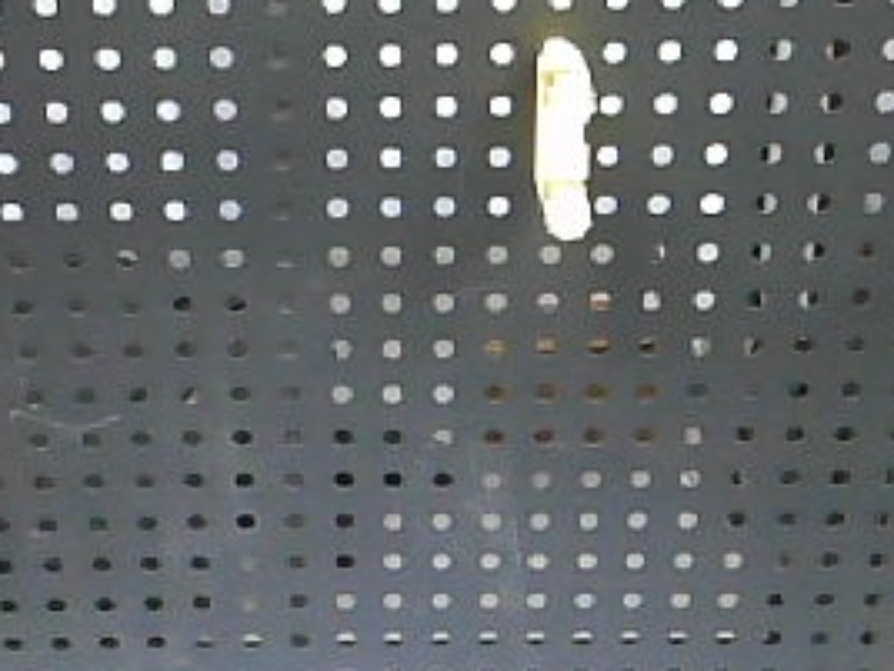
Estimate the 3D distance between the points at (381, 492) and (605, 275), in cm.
10.2
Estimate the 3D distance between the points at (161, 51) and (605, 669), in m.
0.255
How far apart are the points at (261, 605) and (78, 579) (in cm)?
6.1
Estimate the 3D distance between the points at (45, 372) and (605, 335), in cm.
17.2
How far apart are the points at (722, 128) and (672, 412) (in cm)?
9.3
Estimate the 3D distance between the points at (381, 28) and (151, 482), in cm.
16.5
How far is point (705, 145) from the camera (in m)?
0.473
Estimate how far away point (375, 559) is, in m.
0.536
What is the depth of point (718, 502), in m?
0.523
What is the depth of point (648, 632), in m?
0.548
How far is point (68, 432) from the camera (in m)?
0.514
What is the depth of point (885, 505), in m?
0.527
